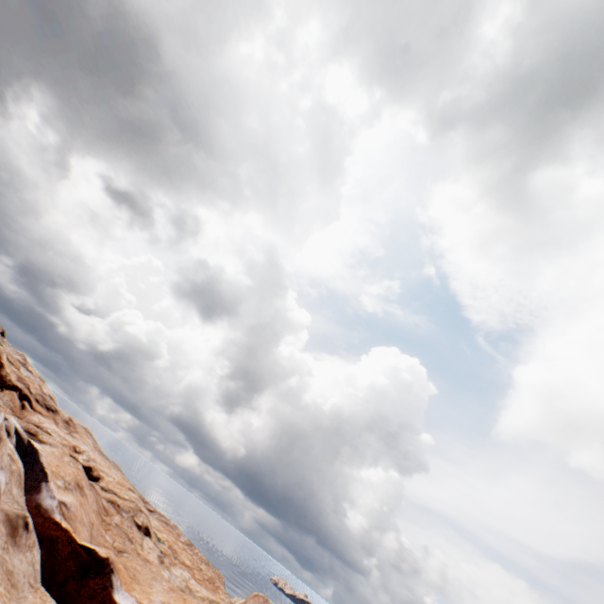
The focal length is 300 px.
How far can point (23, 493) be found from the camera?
19.7 m

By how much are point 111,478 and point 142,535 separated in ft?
28.1

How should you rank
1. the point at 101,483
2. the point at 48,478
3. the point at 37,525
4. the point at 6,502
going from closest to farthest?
the point at 6,502 → the point at 37,525 → the point at 48,478 → the point at 101,483

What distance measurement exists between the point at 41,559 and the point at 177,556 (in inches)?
1322

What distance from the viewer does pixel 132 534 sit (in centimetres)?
3075

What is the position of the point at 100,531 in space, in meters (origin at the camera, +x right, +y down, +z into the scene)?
(-18.13, 20.68, 27.17)

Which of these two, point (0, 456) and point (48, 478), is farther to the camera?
point (48, 478)

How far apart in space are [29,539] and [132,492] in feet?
80.7

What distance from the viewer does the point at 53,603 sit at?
15.9 metres

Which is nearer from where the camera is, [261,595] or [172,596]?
[172,596]

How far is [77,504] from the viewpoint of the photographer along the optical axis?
24469mm

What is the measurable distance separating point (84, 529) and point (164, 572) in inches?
450

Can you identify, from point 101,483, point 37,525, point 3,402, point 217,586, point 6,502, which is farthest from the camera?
point 217,586

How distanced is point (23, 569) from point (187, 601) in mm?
16868

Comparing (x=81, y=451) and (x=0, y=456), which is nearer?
(x=0, y=456)

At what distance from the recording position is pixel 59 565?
67.5 ft

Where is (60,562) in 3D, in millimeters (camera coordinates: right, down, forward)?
(-16443, 17794, 20594)

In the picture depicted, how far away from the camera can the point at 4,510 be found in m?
16.1

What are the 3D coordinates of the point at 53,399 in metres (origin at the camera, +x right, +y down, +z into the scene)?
(-46.34, 18.20, 56.28)

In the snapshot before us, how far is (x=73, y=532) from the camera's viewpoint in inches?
831

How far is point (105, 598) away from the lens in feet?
65.1

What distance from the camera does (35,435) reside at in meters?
27.3

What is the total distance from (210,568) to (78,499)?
38.3 meters
